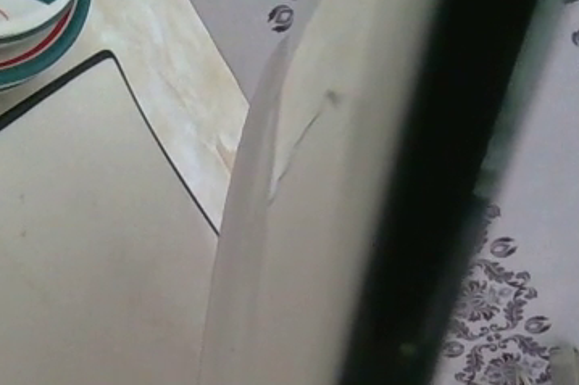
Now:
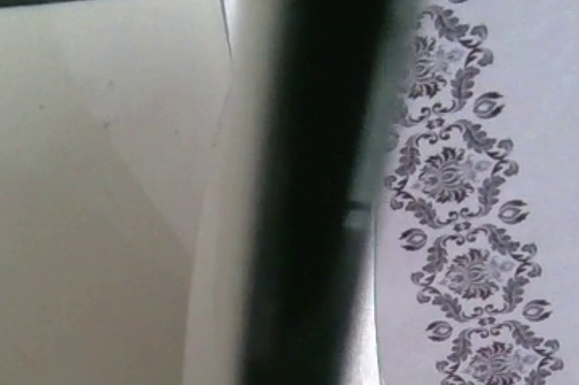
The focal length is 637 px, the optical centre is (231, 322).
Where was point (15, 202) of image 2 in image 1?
out of view
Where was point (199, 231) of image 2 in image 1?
[138, 273]
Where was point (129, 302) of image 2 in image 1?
[74, 365]
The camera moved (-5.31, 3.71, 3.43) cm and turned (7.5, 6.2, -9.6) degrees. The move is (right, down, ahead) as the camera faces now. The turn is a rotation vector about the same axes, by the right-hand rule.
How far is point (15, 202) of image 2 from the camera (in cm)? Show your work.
In image 1: out of view, so can't triangulate
Depth by eye ~ 14.3 cm
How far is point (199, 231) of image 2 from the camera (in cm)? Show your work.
In image 1: (138, 273)
Lens distortion: small
With the camera's turn undone = (138, 273) rotated by (-7.5, -6.2, 9.6) degrees = (70, 335)
Disparity in x = 70 - 199 = -129 px
Pixels from centre = 70 - 231 = -161 px
Depth = (focal length * move right - pixels from centre * move ahead) / disparity = (637 * (-5.31) - (-161) * 3.43) / (-129) = (-3382.47 - (-552.23)) / (-129) = -2830.24 / (-129) = 21.9 cm
